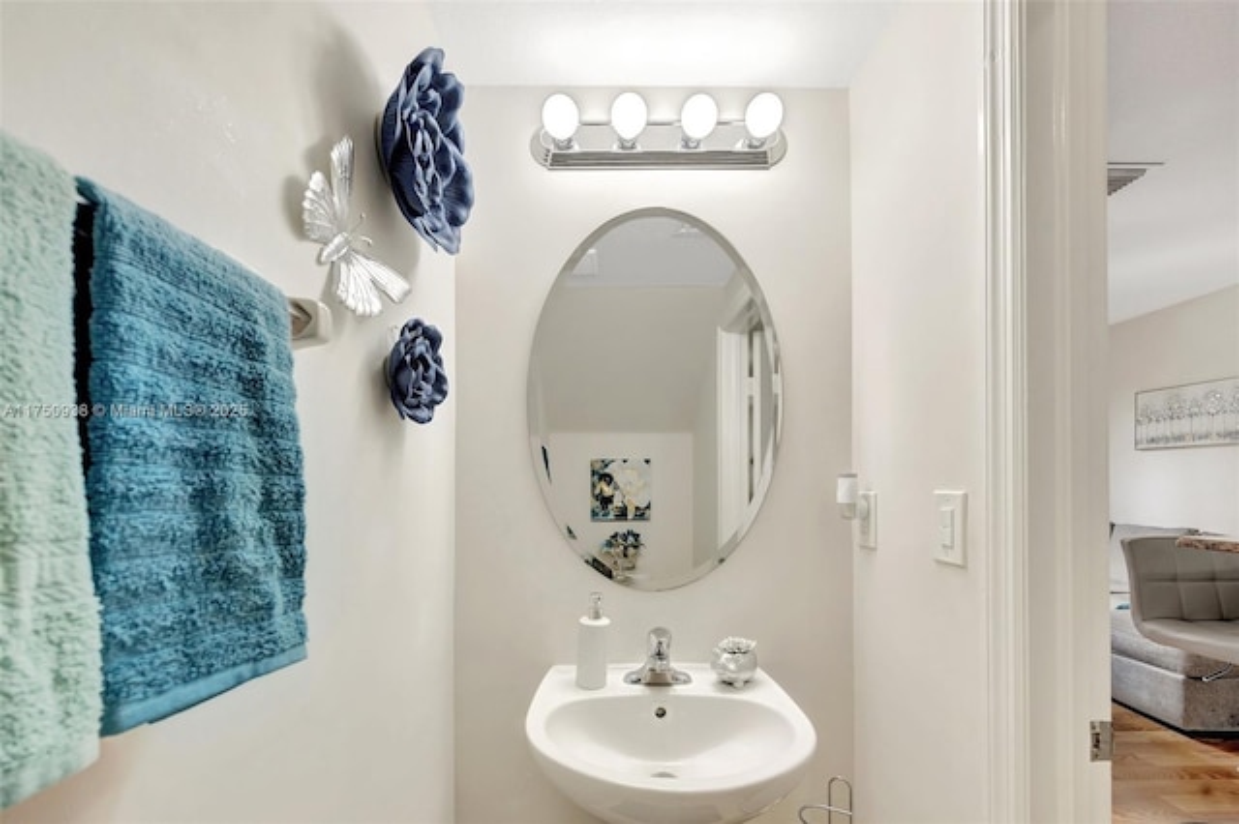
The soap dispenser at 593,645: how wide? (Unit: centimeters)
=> Probably around 5.3cm.
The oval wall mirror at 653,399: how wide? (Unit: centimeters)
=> Probably around 53.4cm.
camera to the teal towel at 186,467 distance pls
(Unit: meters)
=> That's 0.770m.
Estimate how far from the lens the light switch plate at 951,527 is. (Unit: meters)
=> It's 1.367m away.
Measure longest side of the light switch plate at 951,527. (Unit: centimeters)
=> around 11.4cm
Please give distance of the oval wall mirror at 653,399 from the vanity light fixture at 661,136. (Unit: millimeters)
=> The distance is about 552mm.
